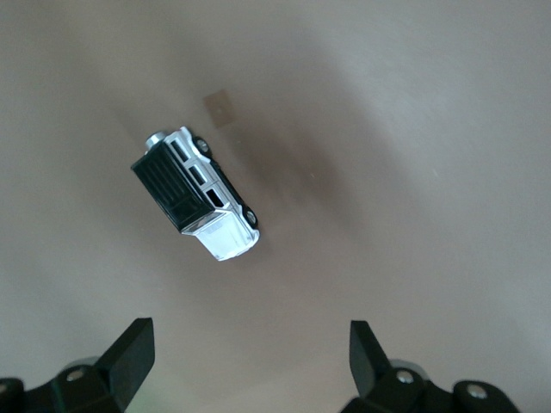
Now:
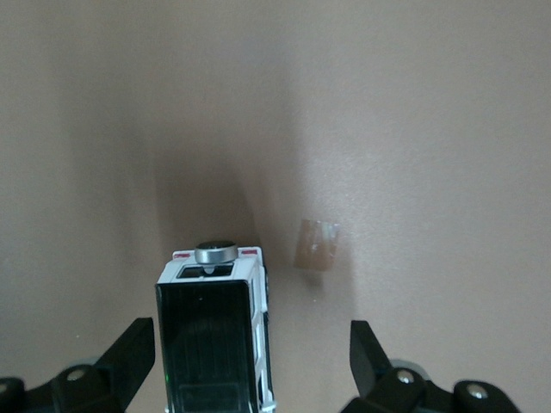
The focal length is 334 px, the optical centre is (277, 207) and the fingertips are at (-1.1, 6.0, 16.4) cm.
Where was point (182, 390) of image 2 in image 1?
[170, 211]
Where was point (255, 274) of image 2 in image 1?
[179, 138]
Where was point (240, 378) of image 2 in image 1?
[191, 192]
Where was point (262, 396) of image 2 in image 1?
[220, 202]
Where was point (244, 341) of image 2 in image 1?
[182, 172]
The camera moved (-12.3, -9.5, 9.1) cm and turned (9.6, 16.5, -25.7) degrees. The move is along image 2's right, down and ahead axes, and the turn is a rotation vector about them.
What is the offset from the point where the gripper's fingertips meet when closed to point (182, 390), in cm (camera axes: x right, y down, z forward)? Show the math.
Same point in image 1: (170, 211)
Lens distortion: small
Without the rotation = (170, 211) rotated by (-9.6, -16.5, 25.7) degrees = (50, 193)
Shift in y = 193 - 390 = -197 px
Pixels from centre = 193 - 207 = -14 px
Depth = (focal length * move down - pixels from centre * move ahead) / shift = (334 * (-9.5) - (-14) * 9.1) / (-197) = (-3173 - (-127.4)) / (-197) = -3045.6 / (-197) = 15.5 cm
Right of the camera = (x - centre x) * depth / focal length = (182 - 277) * 15.5 / 334 = -4.4 cm
Down from the camera = (y - centre y) * depth / focal length = (390 - 207) * 15.5 / 334 = 8.5 cm
From the fingertips = (right, down, depth) - fingertips = (-4.4, 8.5, 15.5) - (-1.1, 6.0, 16.4) = (-3.3, 2.5, -0.9) cm
Between the fingers? no
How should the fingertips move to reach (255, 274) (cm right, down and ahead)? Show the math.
Same point in image 1: (179, 138)
Lens distortion: small
Without the rotation = (179, 138) rotated by (-9.6, -16.5, 25.7) degrees = (103, 128)
Shift in x = 103 - 255 = -152 px
Pixels from centre = 103 - 277 = -174 px
Depth = (focal length * move right - pixels from centre * move ahead) / shift = (334 * (-12.3) - (-174) * 9.1) / (-152) = (-4108.2 - (-1583.4)) / (-152) = -2524.8 / (-152) = 16.6 cm
Right of the camera = (x - centre x) * depth / focal length = (255 - 277) * 16.6 / 334 = -1.1 cm
Down from the camera = (y - centre y) * depth / focal length = (274 - 207) * 16.6 / 334 = 3.3 cm
From the fingertips = (right, down, depth) - fingertips = (-1.1, 3.3, 16.6) - (-1.1, 6.0, 16.4) = (0.0, -2.7, 0.2) cm
Between the fingers? no
